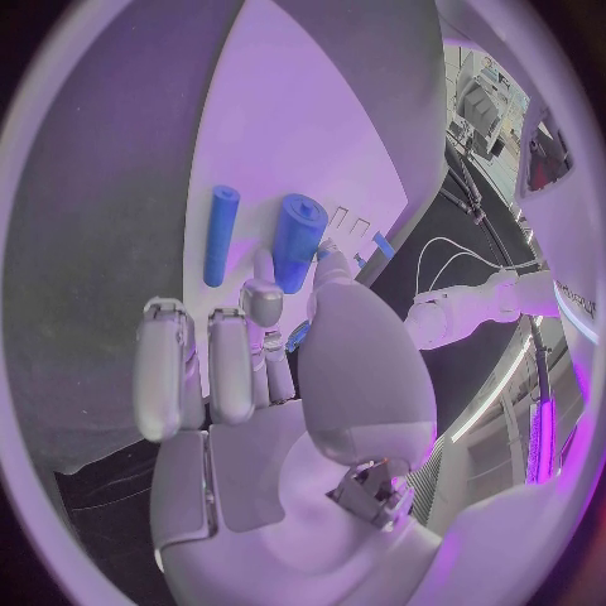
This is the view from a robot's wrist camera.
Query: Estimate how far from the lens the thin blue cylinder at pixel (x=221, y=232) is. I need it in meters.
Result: 0.079 m
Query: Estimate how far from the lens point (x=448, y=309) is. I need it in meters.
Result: 0.303 m
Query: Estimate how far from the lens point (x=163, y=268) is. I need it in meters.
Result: 0.085 m
